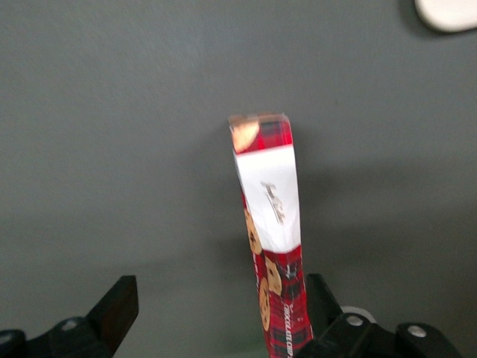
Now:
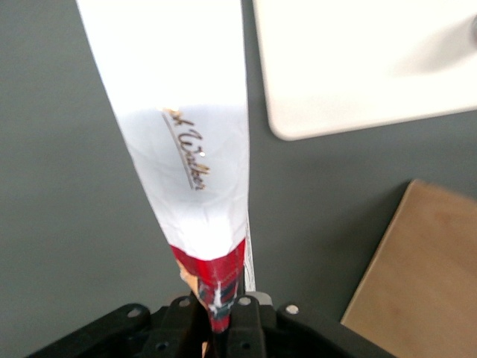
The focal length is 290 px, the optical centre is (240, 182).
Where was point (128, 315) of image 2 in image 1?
on the gripper
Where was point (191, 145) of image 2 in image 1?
moved
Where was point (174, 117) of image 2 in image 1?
moved
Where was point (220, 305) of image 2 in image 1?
moved
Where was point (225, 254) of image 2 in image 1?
moved
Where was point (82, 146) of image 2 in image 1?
[77, 57]
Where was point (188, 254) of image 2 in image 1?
moved
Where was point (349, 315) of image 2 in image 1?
out of view
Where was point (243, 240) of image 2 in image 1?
moved
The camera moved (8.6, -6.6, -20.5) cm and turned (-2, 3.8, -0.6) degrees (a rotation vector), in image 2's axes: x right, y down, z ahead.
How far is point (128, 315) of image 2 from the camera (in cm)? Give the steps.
Match in image 1: it moves with the camera, so can't triangulate
Depth by eye ≈ 10.6 cm
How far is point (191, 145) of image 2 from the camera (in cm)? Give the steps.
Match in image 1: it moved, so can't triangulate
Depth by eye ≈ 9.1 cm
